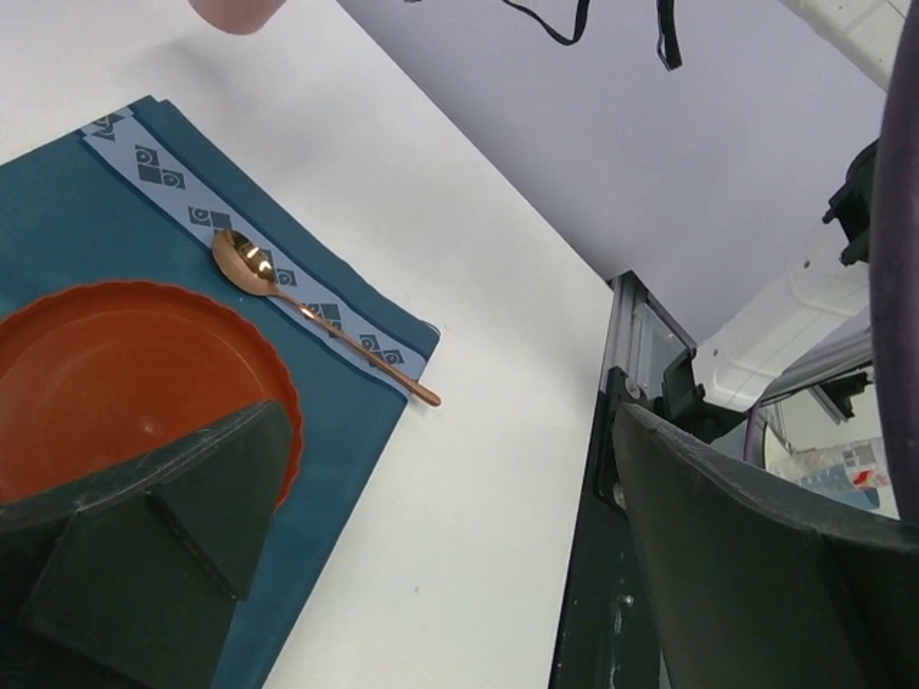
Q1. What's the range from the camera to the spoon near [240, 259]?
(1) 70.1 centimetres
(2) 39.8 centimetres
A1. 2

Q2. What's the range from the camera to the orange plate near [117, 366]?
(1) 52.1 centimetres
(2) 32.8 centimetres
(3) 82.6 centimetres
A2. 2

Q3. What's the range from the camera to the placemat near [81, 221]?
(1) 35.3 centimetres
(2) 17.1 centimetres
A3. 1

